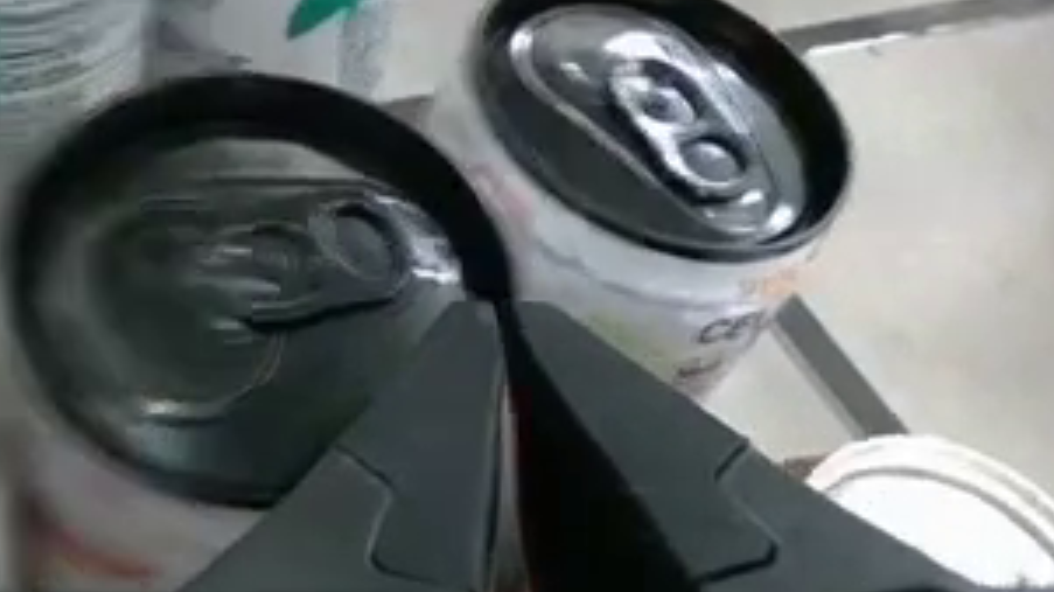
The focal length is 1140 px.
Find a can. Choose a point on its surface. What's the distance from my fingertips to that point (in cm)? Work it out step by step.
Where the fingertips would meet: at (524, 363), depth ≈ 10.9 cm
Can: at (635, 120), depth ≈ 14.5 cm
Forward = object depth − fingertip depth = 14.5 − 10.9 = 3.6 cm
Right of the fingertips ≈ 1.8 cm
Down from the fingertips ≈ -2.5 cm
Distance = √(forward² + right² + down²) = √(3.6² + 1.8² + (-2.5)²) = 4.7 cm
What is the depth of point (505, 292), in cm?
13.4
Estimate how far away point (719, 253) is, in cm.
13.5
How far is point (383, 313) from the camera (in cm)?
12.6
